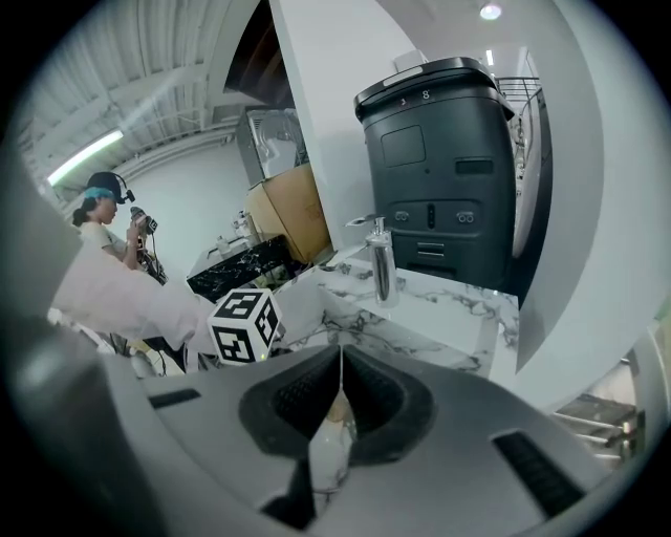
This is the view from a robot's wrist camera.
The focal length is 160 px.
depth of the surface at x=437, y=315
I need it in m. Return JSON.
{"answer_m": 0.25}
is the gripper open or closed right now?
looks closed, or nearly so
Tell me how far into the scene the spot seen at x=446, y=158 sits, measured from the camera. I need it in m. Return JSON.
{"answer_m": 0.37}
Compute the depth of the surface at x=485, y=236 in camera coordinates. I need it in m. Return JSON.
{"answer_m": 0.40}
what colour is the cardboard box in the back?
brown
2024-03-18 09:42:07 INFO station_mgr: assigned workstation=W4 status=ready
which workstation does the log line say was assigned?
W4
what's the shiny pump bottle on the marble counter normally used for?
dispensing soap or lotion
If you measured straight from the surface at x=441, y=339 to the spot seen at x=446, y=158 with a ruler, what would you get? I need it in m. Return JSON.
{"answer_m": 0.50}
